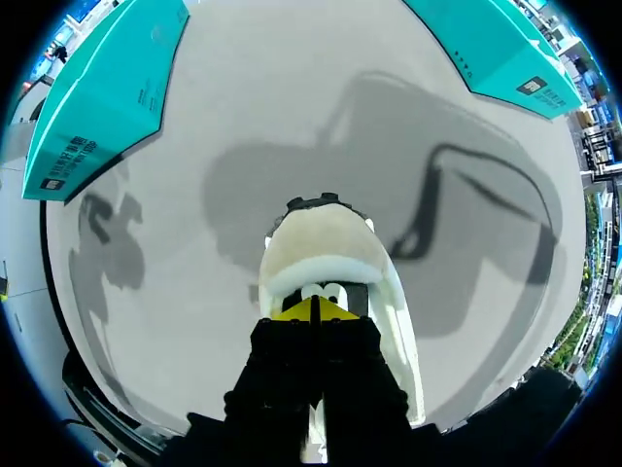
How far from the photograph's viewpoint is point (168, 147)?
0.180 m

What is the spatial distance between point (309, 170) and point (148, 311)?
26.4cm

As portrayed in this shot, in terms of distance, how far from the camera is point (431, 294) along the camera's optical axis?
0.181 meters

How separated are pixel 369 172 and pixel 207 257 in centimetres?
17.5

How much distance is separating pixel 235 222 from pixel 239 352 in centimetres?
14.2

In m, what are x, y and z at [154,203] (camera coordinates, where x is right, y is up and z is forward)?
(-0.183, 0.023, 0.181)

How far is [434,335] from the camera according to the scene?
0.594 ft

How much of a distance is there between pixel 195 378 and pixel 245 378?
0.243 m

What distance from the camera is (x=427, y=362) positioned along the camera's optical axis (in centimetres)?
18.1

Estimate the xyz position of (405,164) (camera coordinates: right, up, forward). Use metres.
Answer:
(0.087, 0.057, 0.181)

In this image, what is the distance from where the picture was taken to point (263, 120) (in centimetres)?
18.1

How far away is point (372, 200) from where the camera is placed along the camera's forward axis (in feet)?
0.594

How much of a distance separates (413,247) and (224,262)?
182 millimetres

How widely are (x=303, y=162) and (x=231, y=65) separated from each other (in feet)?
0.537

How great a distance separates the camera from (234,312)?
0.182m

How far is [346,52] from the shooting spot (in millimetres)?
180

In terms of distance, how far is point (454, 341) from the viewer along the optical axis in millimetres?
181

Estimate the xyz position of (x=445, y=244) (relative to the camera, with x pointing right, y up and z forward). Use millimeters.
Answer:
(133, -21, 181)
